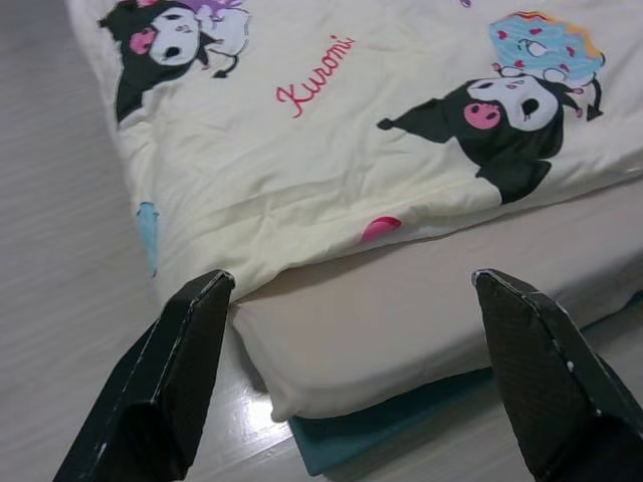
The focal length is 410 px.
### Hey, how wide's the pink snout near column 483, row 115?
40 mm.

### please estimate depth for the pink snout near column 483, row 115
461 mm.

